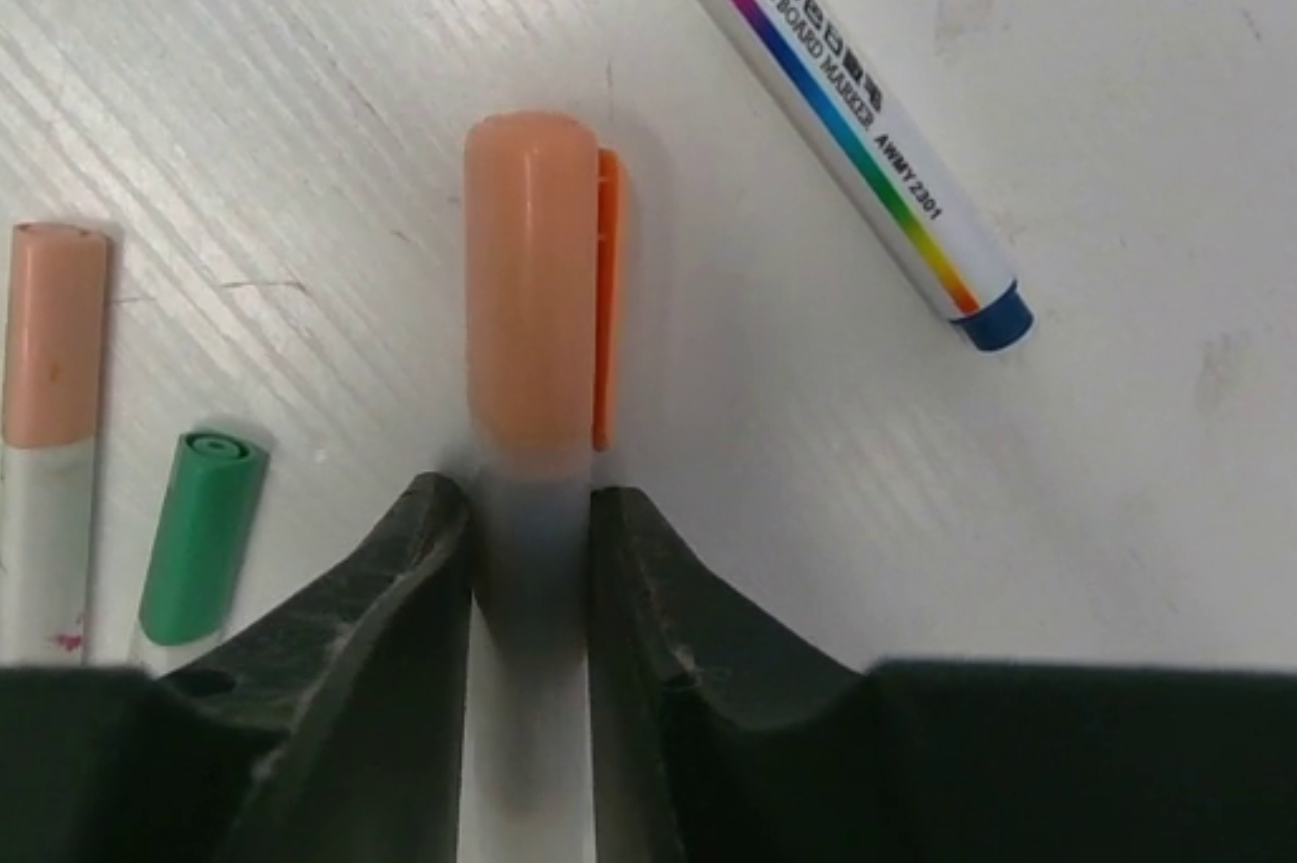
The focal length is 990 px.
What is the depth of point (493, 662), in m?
0.146
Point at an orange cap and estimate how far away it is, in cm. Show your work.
Position in the image: (59, 258)
Opposite edges: (47, 444), (62, 225)
Apparent size = √((62 - 47)² + (444 - 225)²) = 220 px
Actual size ≈ 3.1 cm
Depth = focal length · actual size / apparent size = 990 · 3.1 / 220 = 13.9 cm
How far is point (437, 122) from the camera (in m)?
0.136
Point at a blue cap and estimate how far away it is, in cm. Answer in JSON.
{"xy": [1000, 321], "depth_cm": 13.5}
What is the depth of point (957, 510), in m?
0.152
